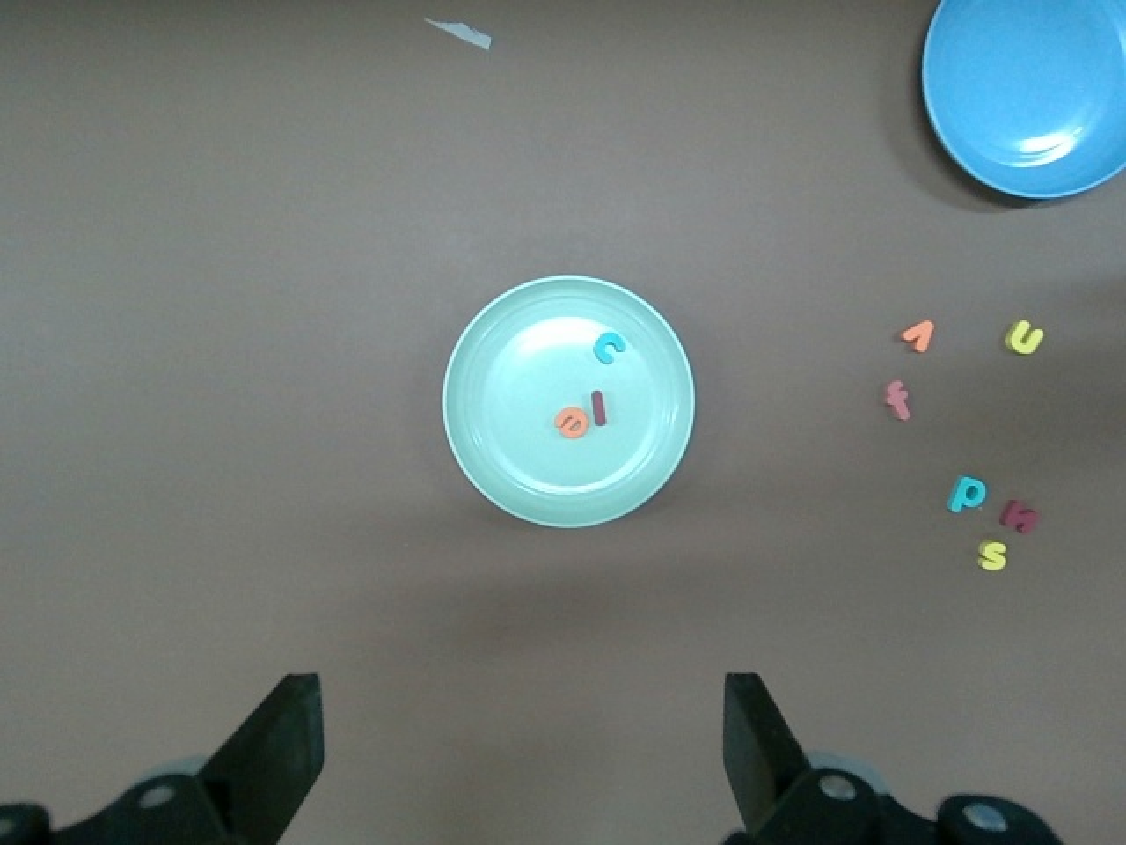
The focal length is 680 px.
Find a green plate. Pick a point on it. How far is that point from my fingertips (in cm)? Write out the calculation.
Where the fingertips would meet: pixel (525, 688), depth ≈ 16.4 cm
Green plate: pixel (530, 458), depth ≈ 55.4 cm
Forward = object depth − fingertip depth = 55.4 − 16.4 = 39.0 cm
Right of the fingertips ≈ -2.0 cm
Down from the fingertips ≈ -3.9 cm
Straight-line distance = √(forward² + right² + down²) = √(39.0² + (-2.0)² + (-3.9)²) = 39.2 cm
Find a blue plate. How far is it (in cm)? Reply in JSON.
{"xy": [1030, 87], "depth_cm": 53.8}
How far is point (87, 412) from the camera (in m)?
0.549
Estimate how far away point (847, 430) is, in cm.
56.8
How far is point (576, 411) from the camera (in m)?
0.551
